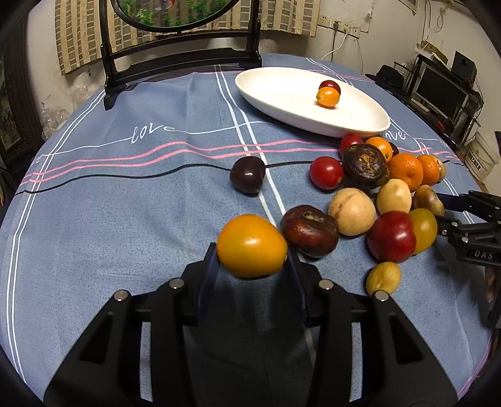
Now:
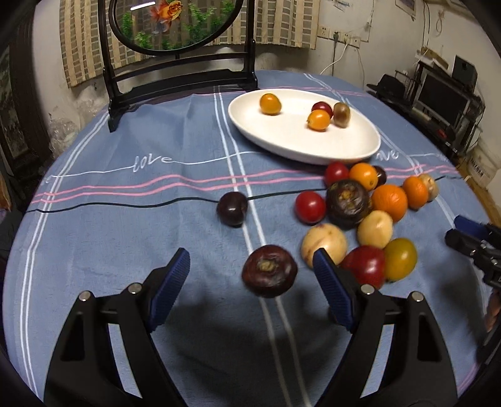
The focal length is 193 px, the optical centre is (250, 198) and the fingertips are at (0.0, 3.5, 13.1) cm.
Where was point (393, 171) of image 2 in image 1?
[403, 150]
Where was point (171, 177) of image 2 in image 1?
[175, 144]
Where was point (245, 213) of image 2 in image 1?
[263, 180]
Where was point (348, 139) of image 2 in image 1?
[358, 115]
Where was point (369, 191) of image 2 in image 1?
[386, 161]
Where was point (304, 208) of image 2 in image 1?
[324, 174]
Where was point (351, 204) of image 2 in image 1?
[370, 168]
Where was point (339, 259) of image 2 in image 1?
[369, 223]
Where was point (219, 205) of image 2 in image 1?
[233, 171]
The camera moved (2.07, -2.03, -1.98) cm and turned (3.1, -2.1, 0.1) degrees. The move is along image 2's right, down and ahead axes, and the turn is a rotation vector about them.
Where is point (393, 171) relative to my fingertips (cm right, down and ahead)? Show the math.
Match in image 1: (403, 150)
Lens distortion: too large to triangulate
Estimated depth ≈ 23.8 cm
Right of the camera ≈ 22.4 cm
Down from the camera ≈ -4.3 cm
From the fingertips = (right, down, depth) - fingertips = (22.4, -4.3, 23.8) - (0.0, 3.5, 13.1) = (22.4, -7.8, 10.7) cm
Would closing now pinch that exact spot? no
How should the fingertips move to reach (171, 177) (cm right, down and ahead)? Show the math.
Match in image 1: (175, 144)
Lens distortion: too large to triangulate
Estimated depth ≈ 20.7 cm
Right of the camera ≈ -9.1 cm
Down from the camera ≈ -2.4 cm
From the fingertips = (right, down, depth) - fingertips = (-9.1, -2.4, 20.7) - (0.0, 3.5, 13.1) = (-9.1, -5.9, 7.6) cm
Would closing now pinch that exact spot? no
